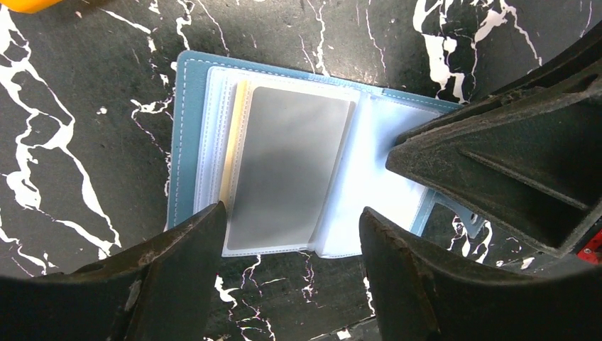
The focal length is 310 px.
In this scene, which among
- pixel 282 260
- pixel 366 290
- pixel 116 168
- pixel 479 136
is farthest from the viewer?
pixel 366 290

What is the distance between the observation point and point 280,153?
0.504 ft

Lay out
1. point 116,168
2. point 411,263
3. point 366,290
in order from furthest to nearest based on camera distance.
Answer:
point 366,290 → point 116,168 → point 411,263

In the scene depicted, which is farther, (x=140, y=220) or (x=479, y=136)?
(x=140, y=220)

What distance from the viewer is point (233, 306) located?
20.8 centimetres

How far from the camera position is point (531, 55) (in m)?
0.172

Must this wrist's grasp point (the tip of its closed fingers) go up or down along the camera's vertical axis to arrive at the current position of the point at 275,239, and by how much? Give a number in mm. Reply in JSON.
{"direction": "down", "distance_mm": 20}

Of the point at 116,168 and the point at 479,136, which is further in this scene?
the point at 116,168

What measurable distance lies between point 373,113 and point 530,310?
0.405 ft

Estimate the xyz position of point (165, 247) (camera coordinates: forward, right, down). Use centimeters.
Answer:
(9.0, -3.8, 2.2)

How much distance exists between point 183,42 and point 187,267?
97mm

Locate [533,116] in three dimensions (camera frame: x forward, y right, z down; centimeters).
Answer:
(11.1, 8.7, -2.1)

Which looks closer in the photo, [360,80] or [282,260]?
[360,80]

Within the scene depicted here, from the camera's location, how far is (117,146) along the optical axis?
0.148m

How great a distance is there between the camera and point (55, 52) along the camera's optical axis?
12.7 cm

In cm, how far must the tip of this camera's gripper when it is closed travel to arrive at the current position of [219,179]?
3.9

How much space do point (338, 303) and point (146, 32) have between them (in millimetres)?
208

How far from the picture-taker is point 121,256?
0.084 metres

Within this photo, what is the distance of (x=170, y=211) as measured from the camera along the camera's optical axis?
0.540 ft

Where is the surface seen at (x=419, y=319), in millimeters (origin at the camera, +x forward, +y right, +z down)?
(76, 31, 36)

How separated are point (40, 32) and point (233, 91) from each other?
0.262ft

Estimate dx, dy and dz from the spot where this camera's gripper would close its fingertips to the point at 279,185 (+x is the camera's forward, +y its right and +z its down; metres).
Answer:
(0.012, -0.006, -0.011)

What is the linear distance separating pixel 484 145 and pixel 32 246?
22.6 cm

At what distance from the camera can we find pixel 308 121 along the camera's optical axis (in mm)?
150

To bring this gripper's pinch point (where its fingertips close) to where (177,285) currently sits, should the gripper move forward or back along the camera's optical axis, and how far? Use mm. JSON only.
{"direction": "back", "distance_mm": 61}

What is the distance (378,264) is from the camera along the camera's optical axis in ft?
0.367

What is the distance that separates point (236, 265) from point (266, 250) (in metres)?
0.026
